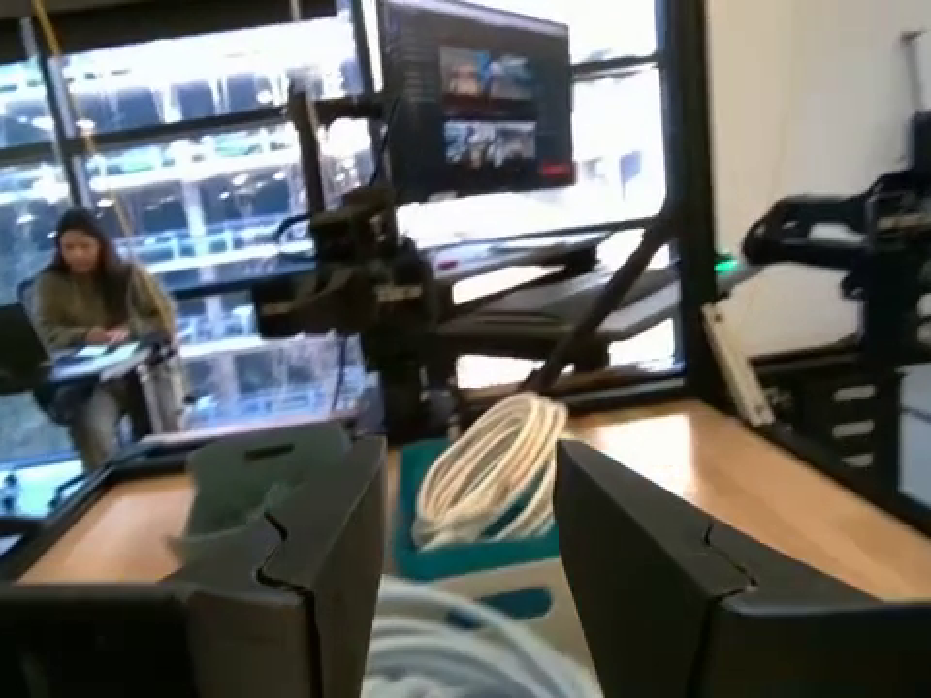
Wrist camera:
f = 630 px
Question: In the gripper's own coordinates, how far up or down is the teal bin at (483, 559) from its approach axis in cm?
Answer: 18.4 down

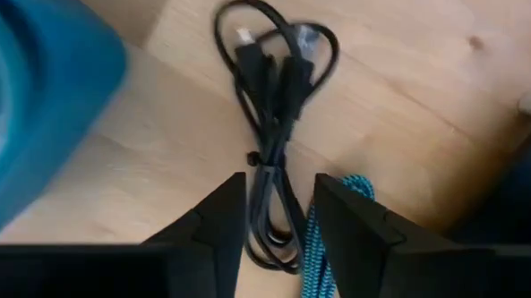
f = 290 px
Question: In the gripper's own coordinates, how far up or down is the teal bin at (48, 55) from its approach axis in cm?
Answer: 4.9 up

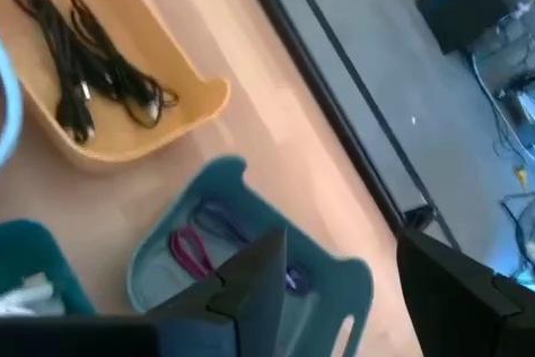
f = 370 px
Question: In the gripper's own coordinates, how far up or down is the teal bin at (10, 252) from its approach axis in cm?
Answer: 7.5 down

